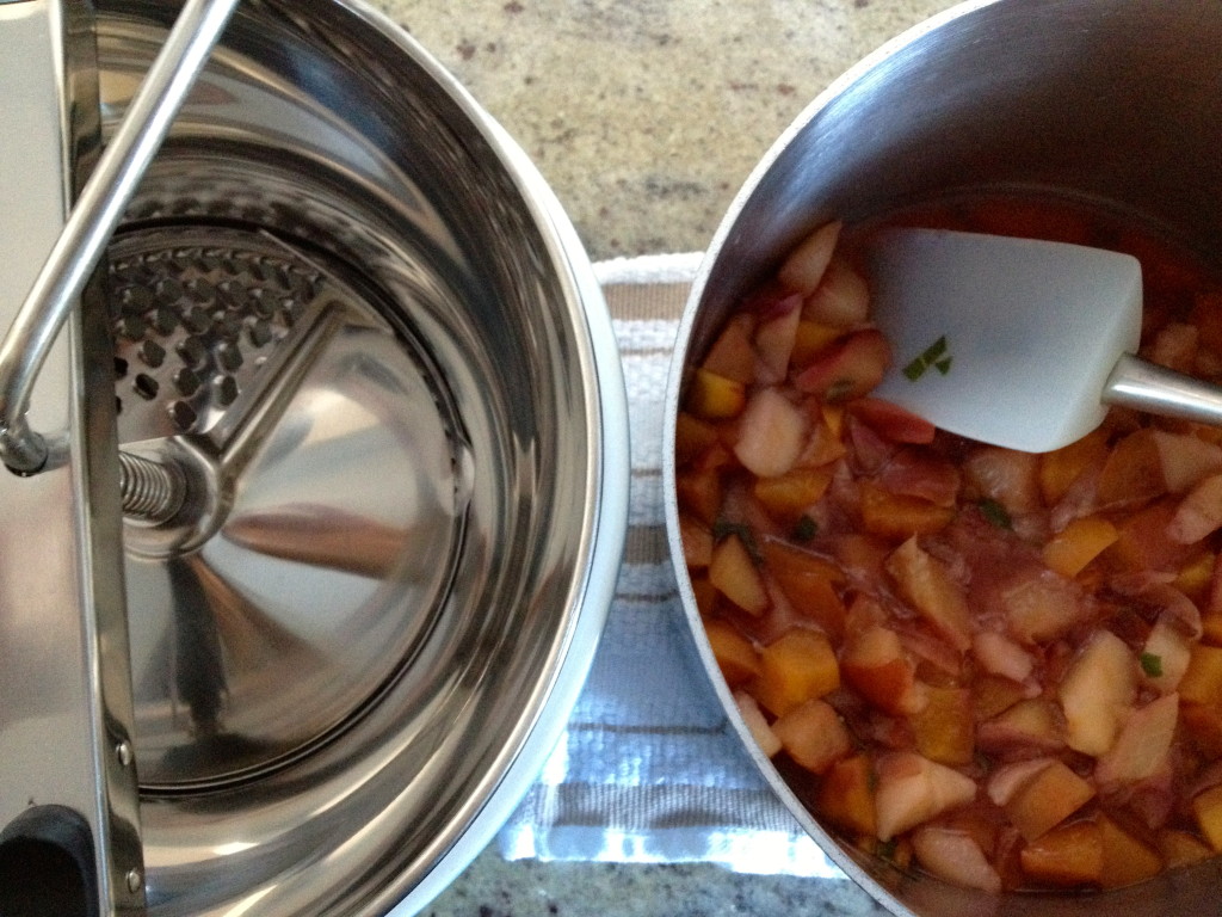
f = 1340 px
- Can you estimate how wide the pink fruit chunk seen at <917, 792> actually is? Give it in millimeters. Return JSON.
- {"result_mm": 20}
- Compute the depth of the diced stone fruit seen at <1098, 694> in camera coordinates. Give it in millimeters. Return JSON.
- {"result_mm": 394}
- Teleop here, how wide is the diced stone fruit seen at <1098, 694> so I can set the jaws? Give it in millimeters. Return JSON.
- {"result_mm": 21}
